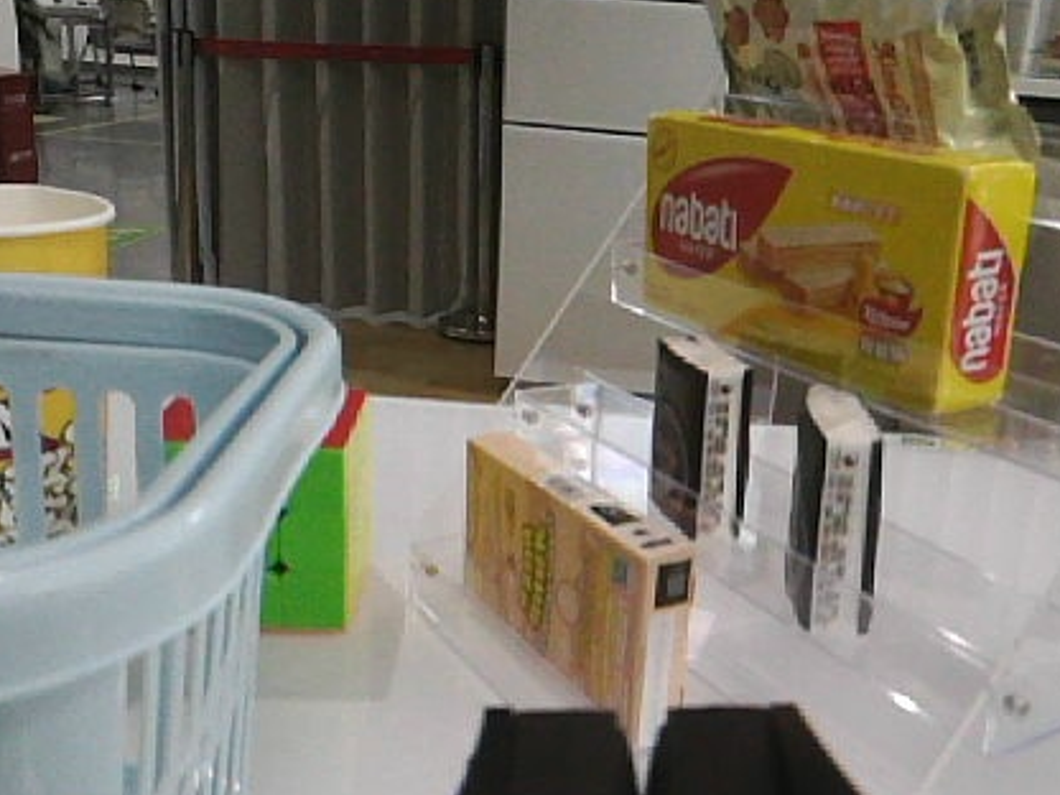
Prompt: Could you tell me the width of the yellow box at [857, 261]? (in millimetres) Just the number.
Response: 94

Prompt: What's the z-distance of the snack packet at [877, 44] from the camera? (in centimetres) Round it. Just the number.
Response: 50

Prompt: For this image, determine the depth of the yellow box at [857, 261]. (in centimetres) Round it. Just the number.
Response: 48

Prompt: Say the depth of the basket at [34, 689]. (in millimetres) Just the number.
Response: 209

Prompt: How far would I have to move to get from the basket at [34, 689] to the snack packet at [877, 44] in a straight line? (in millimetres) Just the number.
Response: 408

